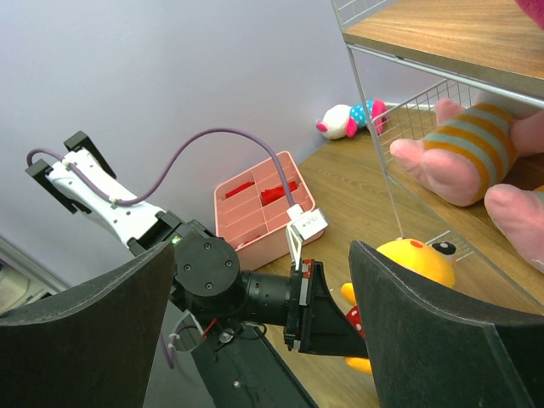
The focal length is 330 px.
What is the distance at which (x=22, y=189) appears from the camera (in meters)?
0.714

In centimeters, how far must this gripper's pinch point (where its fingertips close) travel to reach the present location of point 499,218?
18.5

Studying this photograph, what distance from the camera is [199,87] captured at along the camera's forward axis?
83.3 centimetres

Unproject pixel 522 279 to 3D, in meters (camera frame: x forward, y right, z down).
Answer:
(0.240, 0.181, 0.053)

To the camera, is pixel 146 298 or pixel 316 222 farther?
pixel 316 222

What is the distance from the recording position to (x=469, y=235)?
288 mm

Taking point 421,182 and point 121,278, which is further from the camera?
point 421,182

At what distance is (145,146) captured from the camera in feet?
2.669

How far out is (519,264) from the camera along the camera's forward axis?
248mm

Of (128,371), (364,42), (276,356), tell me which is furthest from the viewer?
(276,356)

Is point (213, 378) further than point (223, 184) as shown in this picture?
No

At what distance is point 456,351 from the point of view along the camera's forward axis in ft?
0.203

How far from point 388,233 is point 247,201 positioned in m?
0.357

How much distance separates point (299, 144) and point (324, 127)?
3.86 inches

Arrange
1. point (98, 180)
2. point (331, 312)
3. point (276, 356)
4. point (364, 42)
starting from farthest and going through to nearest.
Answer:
point (276, 356)
point (98, 180)
point (331, 312)
point (364, 42)

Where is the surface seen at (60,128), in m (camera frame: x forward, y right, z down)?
(0.715, -0.462, -0.167)

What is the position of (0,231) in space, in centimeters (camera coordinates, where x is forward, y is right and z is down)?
(71.9, -59.7, 5.6)

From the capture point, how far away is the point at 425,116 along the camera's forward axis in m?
0.893

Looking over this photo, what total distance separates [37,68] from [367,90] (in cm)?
89.4

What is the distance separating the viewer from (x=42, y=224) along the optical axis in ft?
2.478

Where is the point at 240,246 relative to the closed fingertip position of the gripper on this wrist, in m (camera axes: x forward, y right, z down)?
(0.606, -0.071, 0.071)

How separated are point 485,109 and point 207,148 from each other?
27.76 inches

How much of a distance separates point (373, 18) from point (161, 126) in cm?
63.2

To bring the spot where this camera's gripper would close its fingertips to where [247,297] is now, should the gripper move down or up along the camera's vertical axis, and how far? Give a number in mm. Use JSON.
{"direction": "down", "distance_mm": 81}

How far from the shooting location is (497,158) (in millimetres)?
272

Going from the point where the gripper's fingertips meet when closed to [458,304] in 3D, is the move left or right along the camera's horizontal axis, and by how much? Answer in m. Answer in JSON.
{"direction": "right", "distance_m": 0.049}

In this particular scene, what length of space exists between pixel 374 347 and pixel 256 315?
10.67 inches
